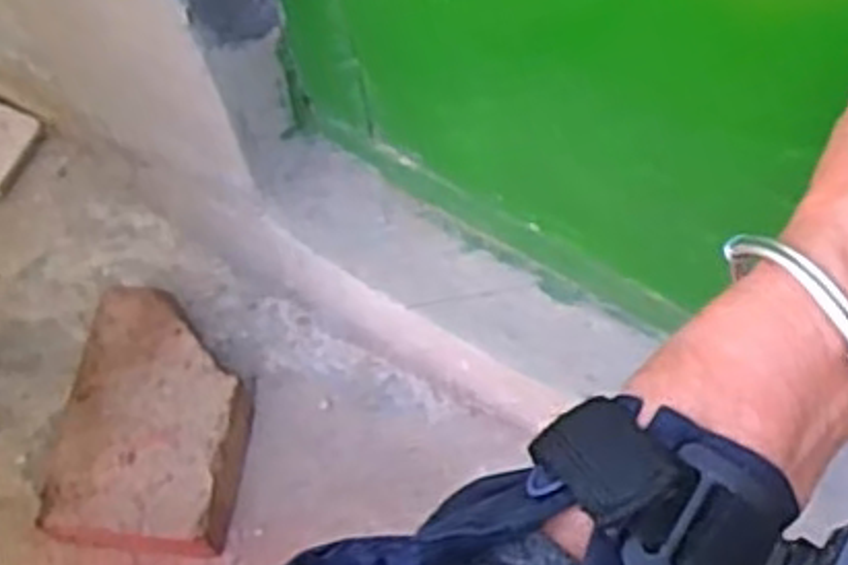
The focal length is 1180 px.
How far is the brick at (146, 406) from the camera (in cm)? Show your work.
Endpoints: (157, 288), (95, 547)
Real span ≈ 17.4 cm
Apparent span = √((157 − 95)² + (547 − 288)²) = 266 px
Depth = focal length × real span ÷ apparent span = 1180 × 17.4 ÷ 266 = 77.2 cm
